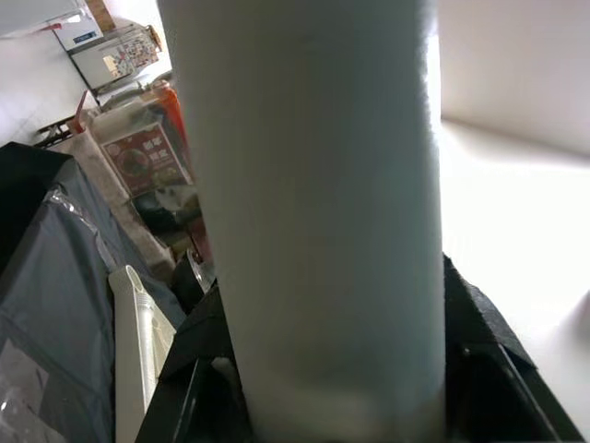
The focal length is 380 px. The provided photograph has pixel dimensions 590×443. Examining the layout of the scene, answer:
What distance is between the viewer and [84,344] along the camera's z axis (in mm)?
459

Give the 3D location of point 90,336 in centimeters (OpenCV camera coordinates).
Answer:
(-27.0, 15.0, 48.7)

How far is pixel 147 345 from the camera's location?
0.558 metres

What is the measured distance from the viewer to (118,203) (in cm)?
121.9

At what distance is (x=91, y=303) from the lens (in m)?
0.535

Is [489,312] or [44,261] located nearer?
[489,312]

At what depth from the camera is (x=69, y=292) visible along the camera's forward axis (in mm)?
488

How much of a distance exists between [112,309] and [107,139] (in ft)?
2.493

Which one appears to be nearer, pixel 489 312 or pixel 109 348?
pixel 489 312

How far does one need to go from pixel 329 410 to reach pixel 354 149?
0.039 m

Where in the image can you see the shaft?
(313,212)

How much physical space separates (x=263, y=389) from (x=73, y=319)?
49.8 centimetres

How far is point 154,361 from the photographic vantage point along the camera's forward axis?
55.5 centimetres

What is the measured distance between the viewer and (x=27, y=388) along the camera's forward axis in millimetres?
326

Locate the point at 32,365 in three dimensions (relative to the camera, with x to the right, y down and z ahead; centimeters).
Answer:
(-24.7, 13.5, 34.8)

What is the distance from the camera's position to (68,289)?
0.493m

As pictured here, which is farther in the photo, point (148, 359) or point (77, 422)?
point (148, 359)

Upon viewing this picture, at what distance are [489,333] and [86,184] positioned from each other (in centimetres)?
90.5
